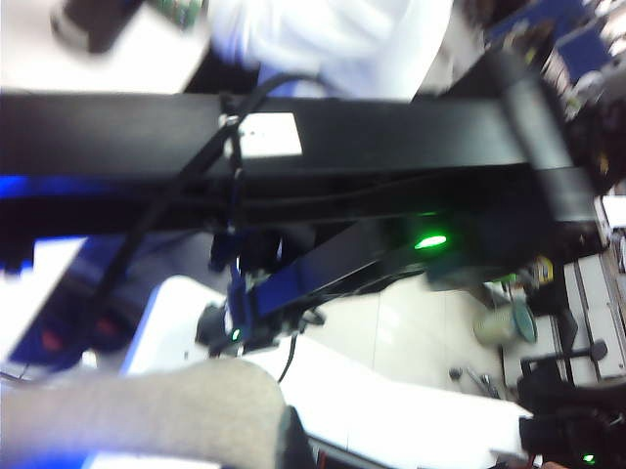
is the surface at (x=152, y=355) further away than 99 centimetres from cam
No
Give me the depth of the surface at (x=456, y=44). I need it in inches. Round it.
Around 203 inches
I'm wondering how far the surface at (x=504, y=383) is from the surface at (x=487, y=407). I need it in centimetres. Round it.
Around 233 centimetres
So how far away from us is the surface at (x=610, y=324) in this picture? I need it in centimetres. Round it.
Around 263 centimetres
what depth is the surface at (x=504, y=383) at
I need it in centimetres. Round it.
Around 281 centimetres
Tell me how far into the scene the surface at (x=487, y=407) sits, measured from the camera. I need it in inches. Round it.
Around 29 inches
